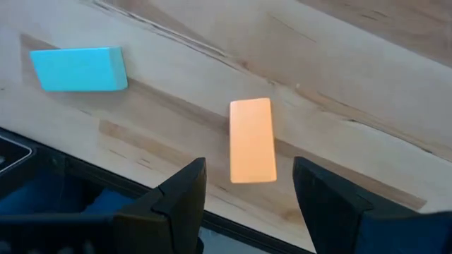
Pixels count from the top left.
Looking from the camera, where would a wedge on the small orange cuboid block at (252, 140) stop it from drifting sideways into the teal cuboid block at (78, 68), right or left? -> left
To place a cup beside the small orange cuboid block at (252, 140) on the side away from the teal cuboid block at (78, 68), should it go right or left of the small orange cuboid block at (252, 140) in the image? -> right
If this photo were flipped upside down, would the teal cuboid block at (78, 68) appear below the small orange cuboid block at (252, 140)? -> yes
